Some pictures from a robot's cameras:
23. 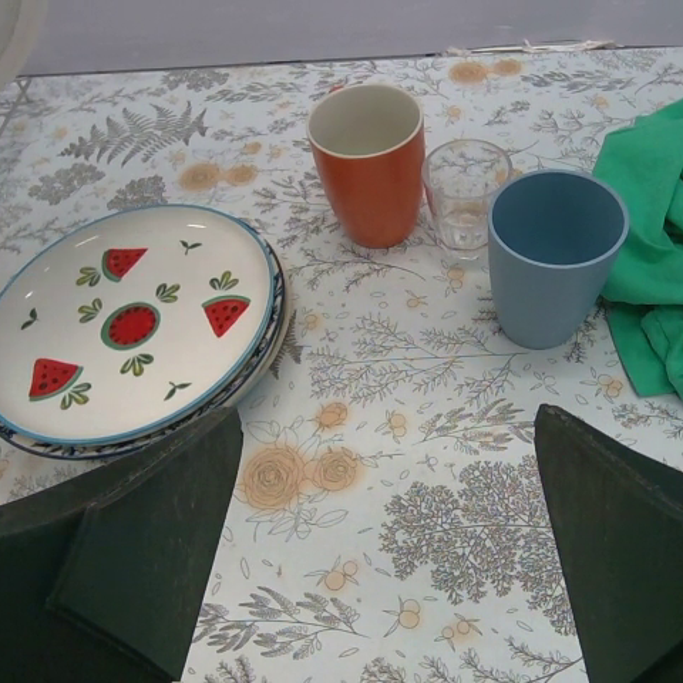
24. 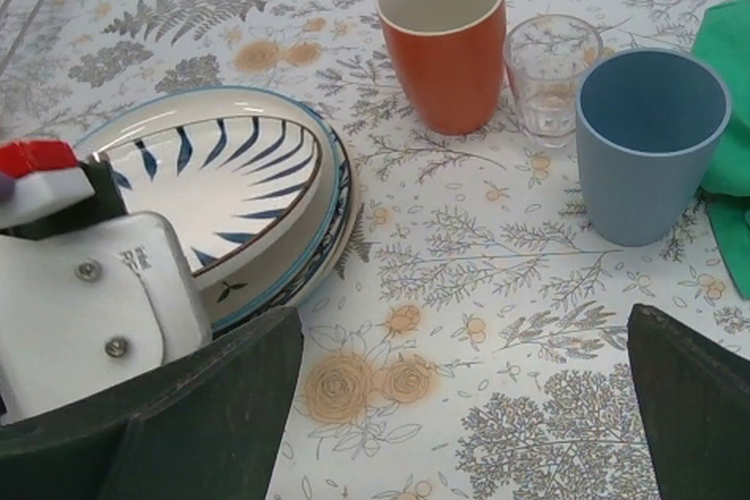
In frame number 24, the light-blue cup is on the right.
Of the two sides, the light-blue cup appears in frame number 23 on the right.
